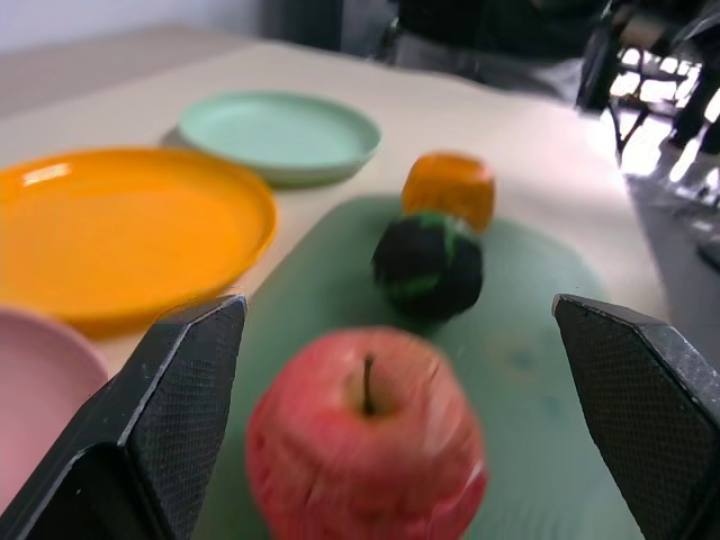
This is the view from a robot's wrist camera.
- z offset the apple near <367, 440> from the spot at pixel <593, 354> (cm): 3.3
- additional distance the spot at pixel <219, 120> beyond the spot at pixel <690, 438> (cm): 38.5
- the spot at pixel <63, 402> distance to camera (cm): 17.9
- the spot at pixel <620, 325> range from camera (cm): 7.7
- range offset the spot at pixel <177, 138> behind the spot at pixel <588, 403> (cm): 33.0
